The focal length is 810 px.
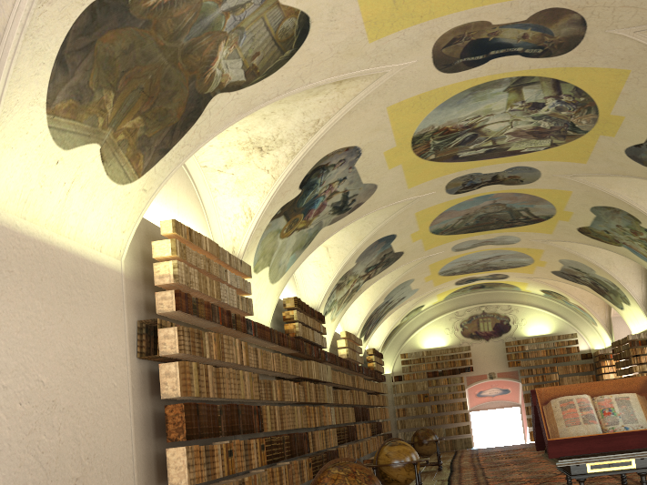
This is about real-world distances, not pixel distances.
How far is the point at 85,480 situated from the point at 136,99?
4257mm

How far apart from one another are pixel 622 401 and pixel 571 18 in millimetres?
6404

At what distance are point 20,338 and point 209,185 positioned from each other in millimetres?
6974

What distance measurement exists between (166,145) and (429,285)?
2419 centimetres

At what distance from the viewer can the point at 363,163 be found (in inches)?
645

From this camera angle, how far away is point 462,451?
34848 millimetres

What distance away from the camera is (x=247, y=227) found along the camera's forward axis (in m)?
14.9

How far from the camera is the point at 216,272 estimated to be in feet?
41.3

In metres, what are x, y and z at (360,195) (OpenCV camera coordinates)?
(0.84, -1.05, 18.12)

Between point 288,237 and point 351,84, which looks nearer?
point 351,84

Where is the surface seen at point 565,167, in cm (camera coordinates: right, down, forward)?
(586, -181, 1936)

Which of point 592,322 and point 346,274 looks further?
point 592,322

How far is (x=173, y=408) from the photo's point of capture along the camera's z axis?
10497 mm

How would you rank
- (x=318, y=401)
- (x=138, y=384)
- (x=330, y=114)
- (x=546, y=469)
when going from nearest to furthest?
(x=138, y=384) < (x=330, y=114) < (x=318, y=401) < (x=546, y=469)

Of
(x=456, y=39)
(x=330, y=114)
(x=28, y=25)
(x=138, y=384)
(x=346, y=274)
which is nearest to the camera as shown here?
(x=28, y=25)

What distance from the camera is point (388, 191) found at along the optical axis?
745 inches

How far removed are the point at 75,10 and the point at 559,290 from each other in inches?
1230

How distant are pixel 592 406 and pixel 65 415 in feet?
18.2

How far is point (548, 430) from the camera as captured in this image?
322 inches

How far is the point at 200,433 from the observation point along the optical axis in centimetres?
1080

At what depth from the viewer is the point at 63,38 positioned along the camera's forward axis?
782cm

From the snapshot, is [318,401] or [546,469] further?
[546,469]

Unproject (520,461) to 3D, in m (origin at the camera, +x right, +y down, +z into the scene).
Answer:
(6.22, 6.93, 24.93)
